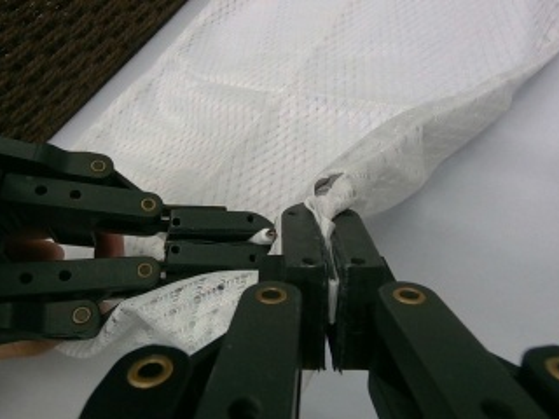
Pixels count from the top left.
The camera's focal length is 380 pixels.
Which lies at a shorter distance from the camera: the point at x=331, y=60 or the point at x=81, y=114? The point at x=331, y=60
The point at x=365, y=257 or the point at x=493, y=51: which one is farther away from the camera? The point at x=493, y=51
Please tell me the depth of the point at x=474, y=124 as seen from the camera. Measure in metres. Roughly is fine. ~0.17 meters
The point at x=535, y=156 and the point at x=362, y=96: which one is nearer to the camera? The point at x=535, y=156
